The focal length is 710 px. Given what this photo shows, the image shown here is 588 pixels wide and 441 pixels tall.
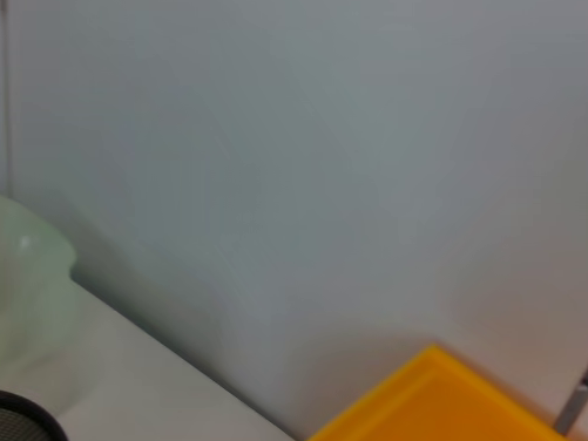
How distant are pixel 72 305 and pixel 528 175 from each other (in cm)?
27.9

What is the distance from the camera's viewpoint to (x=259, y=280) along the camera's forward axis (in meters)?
0.394

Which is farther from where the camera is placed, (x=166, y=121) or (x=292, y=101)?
(x=166, y=121)

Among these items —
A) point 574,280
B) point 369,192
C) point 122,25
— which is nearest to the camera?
point 574,280

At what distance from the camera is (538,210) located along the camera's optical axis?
11.06 inches

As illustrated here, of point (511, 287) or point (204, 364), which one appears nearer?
point (511, 287)

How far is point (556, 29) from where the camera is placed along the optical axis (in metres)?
0.254

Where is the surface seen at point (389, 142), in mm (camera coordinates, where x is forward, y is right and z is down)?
(311, 42, -34)

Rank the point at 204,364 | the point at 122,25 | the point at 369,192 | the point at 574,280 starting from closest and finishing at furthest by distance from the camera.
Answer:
the point at 574,280 → the point at 369,192 → the point at 122,25 → the point at 204,364

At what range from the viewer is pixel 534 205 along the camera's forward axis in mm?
281

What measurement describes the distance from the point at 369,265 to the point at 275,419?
137mm

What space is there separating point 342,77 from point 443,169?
0.060 meters

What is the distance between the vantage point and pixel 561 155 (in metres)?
0.268

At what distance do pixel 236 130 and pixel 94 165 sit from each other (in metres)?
0.128

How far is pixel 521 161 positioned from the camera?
27.8 centimetres

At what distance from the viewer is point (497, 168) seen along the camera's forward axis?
285mm

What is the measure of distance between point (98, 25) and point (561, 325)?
0.286 m

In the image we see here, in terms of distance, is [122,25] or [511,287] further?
[122,25]

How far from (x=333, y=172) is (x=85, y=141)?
0.610 ft

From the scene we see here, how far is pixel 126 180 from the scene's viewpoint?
0.434 metres

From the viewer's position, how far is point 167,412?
1.361 ft

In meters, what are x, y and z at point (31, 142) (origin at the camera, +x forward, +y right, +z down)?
(0.478, -0.176, -0.052)

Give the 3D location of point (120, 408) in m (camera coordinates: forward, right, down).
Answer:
(0.411, -0.100, 0.108)
